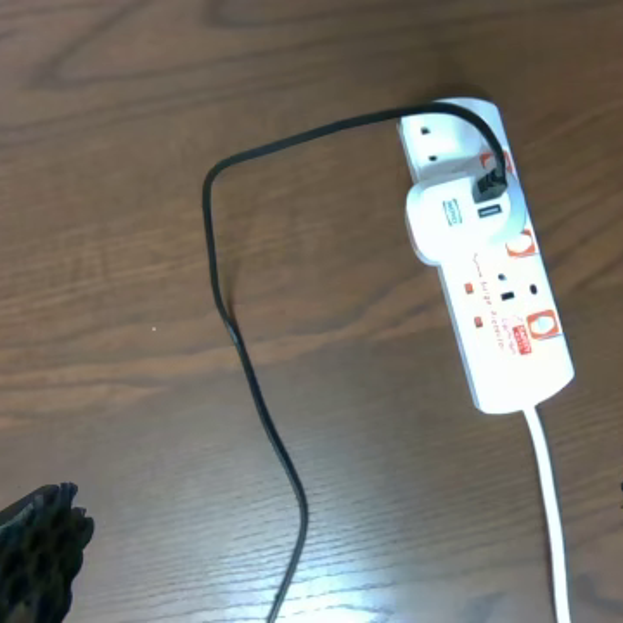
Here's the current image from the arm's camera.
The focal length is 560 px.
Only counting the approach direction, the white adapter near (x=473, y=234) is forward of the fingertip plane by 24.7 centimeters.
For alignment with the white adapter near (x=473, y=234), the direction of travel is right.
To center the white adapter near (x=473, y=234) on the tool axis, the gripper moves 7.9 centimeters to the right and 2.6 centimeters down.
